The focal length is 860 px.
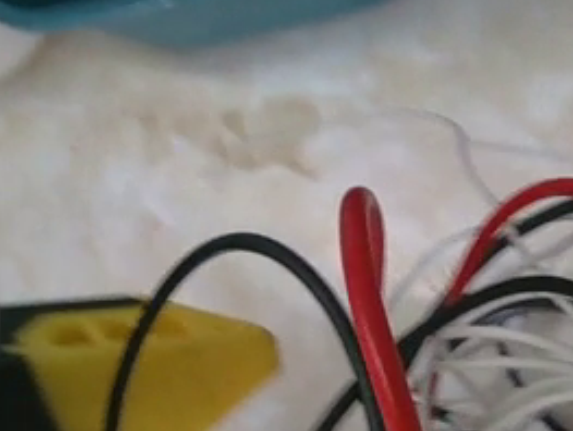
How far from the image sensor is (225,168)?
29.8cm

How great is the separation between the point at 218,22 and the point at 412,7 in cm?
6.0

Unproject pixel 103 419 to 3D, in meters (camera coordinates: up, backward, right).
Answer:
(-0.049, -0.214, -0.043)

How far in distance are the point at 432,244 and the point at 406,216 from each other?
0.012m

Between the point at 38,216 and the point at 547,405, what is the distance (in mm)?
211

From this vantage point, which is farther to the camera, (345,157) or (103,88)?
(103,88)

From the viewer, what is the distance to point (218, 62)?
0.305 m

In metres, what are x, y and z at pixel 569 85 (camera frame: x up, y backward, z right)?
(0.037, -0.236, 0.081)

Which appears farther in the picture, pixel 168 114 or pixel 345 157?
pixel 168 114

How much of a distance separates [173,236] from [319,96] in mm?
72

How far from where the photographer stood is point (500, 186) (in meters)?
0.244

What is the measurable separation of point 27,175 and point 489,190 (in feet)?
0.618

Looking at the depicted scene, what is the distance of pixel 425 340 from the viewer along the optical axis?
229 millimetres

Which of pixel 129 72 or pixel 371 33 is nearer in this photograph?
pixel 371 33

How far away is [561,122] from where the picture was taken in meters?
0.236

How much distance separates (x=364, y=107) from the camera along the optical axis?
272 mm

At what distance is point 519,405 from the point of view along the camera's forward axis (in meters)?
0.223

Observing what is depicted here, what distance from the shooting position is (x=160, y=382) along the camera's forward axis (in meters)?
0.217

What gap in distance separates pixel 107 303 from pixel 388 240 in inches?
3.33

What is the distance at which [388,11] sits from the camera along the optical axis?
27.1cm

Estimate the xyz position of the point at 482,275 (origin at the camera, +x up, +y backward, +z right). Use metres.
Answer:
(-0.017, -0.240, 0.056)
